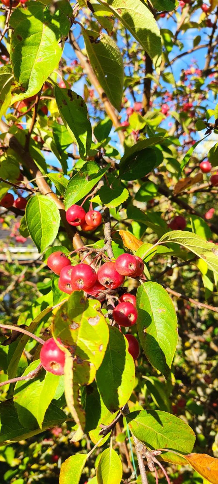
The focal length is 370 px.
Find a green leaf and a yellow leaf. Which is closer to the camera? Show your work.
Green leaf: pixel (156, 325), depth ≈ 24.4 cm
Yellow leaf: pixel (187, 183), depth ≈ 44.4 cm
Depths: 24.4 < 44.4
Answer: green leaf
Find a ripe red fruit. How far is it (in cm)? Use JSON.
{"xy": [52, 357], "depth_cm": 19.1}
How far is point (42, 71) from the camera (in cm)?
23.1
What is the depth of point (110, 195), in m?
0.31
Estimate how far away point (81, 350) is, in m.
0.18
